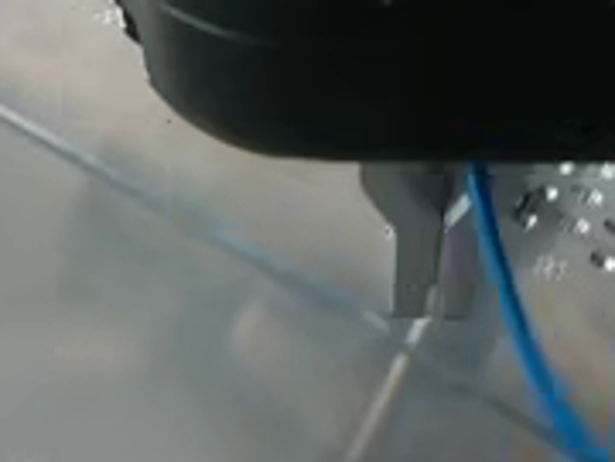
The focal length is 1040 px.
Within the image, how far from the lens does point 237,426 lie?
0.15m

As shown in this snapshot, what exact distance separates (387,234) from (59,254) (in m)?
0.07

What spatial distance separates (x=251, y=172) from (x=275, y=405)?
0.224ft

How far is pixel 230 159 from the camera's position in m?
0.22

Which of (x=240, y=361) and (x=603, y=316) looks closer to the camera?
(x=240, y=361)

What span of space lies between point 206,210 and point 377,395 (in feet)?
0.17

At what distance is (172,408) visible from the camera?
0.15 meters

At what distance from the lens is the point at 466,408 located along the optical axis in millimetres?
176

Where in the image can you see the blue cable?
(538, 364)

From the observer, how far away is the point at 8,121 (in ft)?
0.66

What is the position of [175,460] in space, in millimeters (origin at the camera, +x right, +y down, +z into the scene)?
(-18, 32, 144)

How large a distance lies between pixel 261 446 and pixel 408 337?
4.4 centimetres

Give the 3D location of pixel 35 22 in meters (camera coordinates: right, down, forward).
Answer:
(-0.061, -0.047, 0.238)

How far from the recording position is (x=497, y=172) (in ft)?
0.84

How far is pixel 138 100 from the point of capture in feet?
0.74

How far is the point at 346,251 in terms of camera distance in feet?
0.67

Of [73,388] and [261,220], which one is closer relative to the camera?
[73,388]

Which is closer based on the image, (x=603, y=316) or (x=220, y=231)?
(x=220, y=231)
